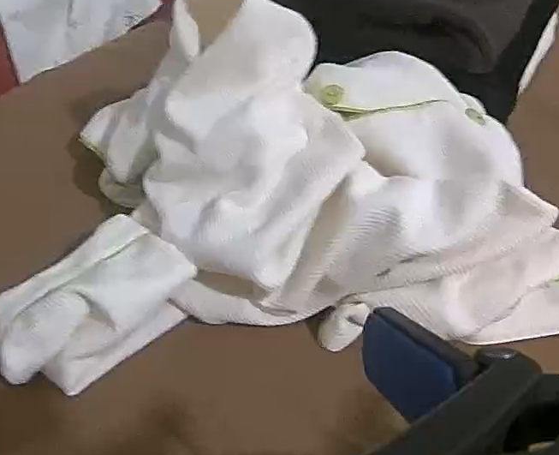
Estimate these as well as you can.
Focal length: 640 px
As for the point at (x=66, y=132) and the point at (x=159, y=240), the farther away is the point at (x=66, y=132).
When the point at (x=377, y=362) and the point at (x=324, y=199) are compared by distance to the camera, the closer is the point at (x=377, y=362).
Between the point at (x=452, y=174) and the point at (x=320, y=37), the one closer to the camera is the point at (x=452, y=174).
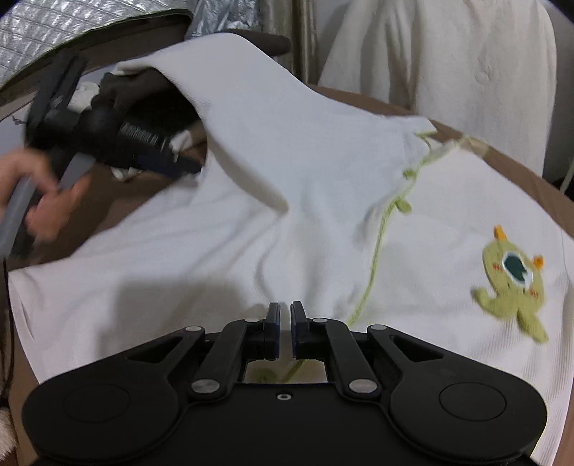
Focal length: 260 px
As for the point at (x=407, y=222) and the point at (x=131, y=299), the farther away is the point at (x=407, y=222).
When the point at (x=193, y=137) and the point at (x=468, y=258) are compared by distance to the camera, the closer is the point at (x=468, y=258).
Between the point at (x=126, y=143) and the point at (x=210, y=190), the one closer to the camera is the point at (x=126, y=143).
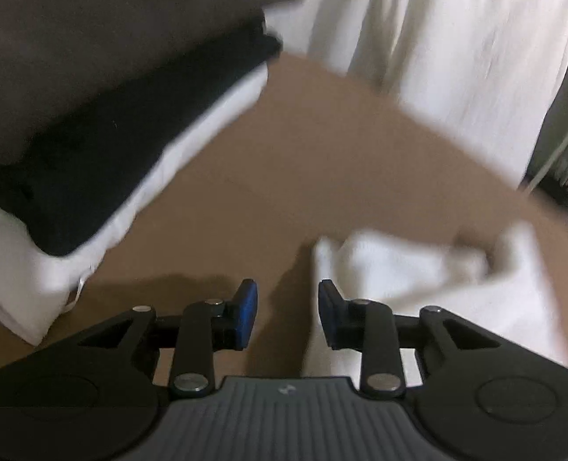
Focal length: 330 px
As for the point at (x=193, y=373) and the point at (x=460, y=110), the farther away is the point at (x=460, y=110).
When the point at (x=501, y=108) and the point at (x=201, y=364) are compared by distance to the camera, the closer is the point at (x=201, y=364).
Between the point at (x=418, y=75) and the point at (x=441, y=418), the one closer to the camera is the point at (x=441, y=418).
